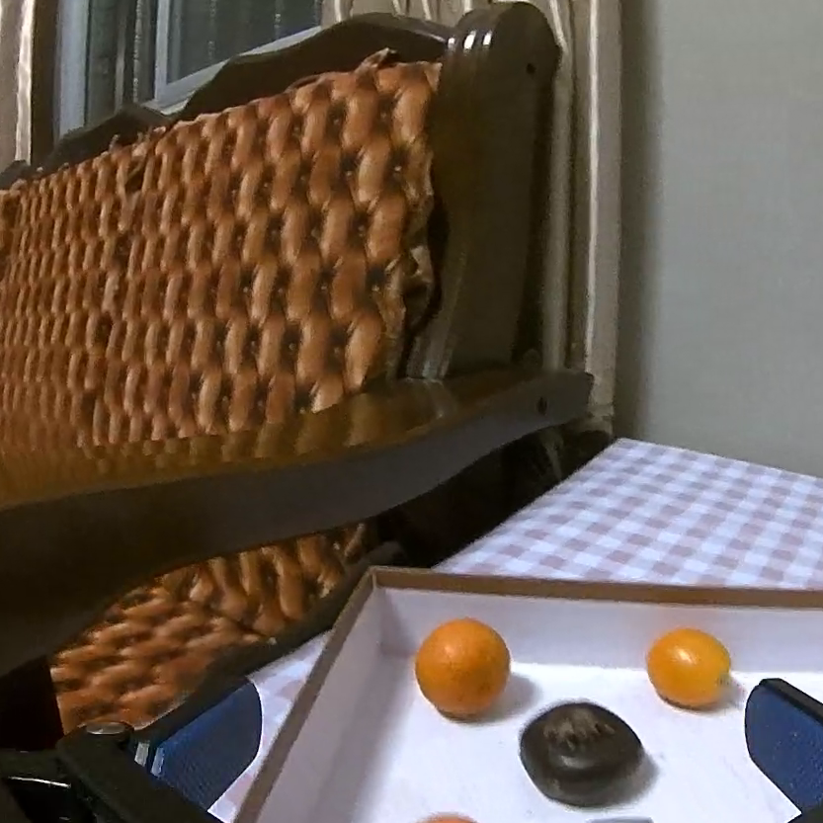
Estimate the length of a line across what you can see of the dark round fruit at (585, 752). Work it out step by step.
Real span ≈ 4.0 cm
Edges: (534, 785), (629, 725)
Span in pixels = √((629 − 534)² + (785 − 725)²) = 112 px
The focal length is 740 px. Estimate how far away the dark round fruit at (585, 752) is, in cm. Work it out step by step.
Distance from the camera = focal length × real span / span in pixels = 740 × 4.0 / 112 = 26.4 cm
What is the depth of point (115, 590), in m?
0.29
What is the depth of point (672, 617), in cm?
31.6
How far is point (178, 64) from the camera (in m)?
1.09
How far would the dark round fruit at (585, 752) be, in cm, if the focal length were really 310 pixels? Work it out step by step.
Distance from the camera = focal length × real span / span in pixels = 310 × 4.0 / 112 = 11.1 cm
